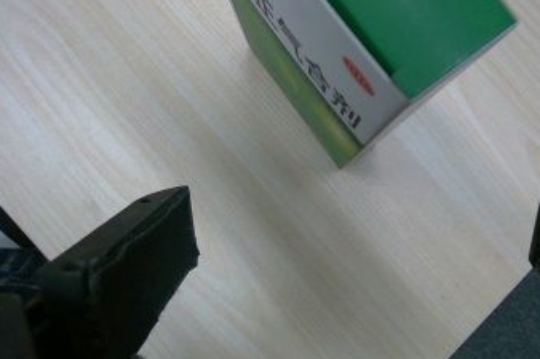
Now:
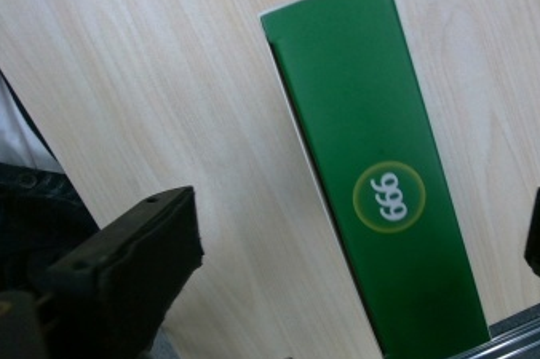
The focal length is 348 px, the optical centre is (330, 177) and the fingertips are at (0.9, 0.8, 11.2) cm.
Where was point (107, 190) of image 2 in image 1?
[62, 222]
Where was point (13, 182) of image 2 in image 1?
out of view
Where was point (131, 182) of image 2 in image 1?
[89, 205]
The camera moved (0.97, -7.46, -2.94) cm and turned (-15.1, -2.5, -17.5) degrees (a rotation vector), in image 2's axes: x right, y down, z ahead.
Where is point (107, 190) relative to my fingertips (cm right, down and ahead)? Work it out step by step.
Same point in image 1: (62, 222)
Lens distortion: small
With the camera's turn undone = (62, 222) rotated by (15.1, 2.5, 17.5) degrees = (90, 50)
Disparity in y = 50 − 190 = -140 px
Pixels from centre = 50 − 177 = -127 px
Depth = (focal length × move down − pixels from centre × move ahead) / disparity = (348 × (-7.46) − (-127) × (-2.94)) / (-140) = (-2596.08 − 373.38) / (-140) = -2969.46 / (-140) = 21.2 cm
Right of the camera = (x − centre x) × depth / focal length = (107 − 330) × 21.2 / 348 = -13.6 cm
Down from the camera = (y − centre y) × depth / focal length = (190 − 177) × 21.2 / 348 = 0.8 cm
From the fingertips = (right, down, depth) − fingertips = (-13.6, 0.8, 21.2) − (0.9, 0.8, 11.2) = (-14.5, 0.0, 10.0) cm
Between the fingers? no
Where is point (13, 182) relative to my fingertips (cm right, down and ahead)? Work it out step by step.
Same point in image 1: out of view, so can't triangulate
Depth ≈ 24.5 cm
Right of the camera ≈ -22.6 cm
Down from the camera ≈ 0.4 cm
From the fingertips = (right, down, depth) − fingertips = (-22.6, 0.4, 24.5) − (0.9, 0.8, 11.2) = (-23.5, -0.4, 13.3) cm
Between the fingers? no
